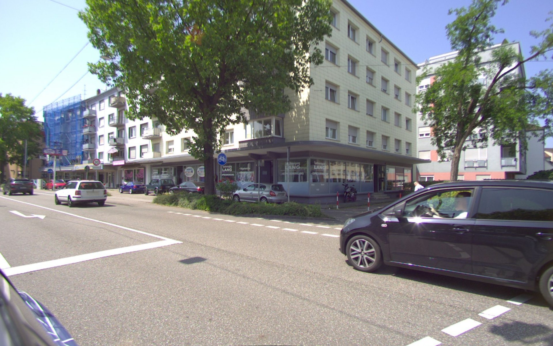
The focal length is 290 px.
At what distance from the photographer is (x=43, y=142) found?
7000cm

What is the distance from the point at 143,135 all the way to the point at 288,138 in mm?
26561

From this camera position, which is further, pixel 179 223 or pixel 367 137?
pixel 367 137

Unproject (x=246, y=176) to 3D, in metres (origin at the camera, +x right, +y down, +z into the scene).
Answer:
(-2.13, 0.34, 23.76)

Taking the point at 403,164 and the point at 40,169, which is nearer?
the point at 403,164

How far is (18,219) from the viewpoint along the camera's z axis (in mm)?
11789

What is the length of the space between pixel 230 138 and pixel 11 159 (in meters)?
61.0

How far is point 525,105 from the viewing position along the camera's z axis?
61.4 ft

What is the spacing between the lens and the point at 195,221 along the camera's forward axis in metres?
11.1

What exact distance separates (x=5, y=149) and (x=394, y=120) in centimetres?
7235

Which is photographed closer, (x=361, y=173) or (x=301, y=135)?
(x=301, y=135)

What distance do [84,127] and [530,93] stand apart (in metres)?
59.6

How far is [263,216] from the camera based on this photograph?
40.4ft

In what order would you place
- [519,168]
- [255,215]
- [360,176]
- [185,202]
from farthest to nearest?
1. [519,168]
2. [360,176]
3. [185,202]
4. [255,215]

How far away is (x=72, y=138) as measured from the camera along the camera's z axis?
55515mm

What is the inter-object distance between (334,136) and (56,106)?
5923 cm

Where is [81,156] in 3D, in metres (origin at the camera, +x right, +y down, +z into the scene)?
(-33.64, -2.71, 50.78)

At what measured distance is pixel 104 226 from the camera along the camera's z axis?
9.89m

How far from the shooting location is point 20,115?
62578 millimetres

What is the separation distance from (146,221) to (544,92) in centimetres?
2404

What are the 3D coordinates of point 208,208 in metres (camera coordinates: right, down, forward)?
(-3.12, 1.75, 13.97)

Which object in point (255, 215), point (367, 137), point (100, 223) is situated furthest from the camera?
point (367, 137)

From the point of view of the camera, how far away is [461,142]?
22159mm
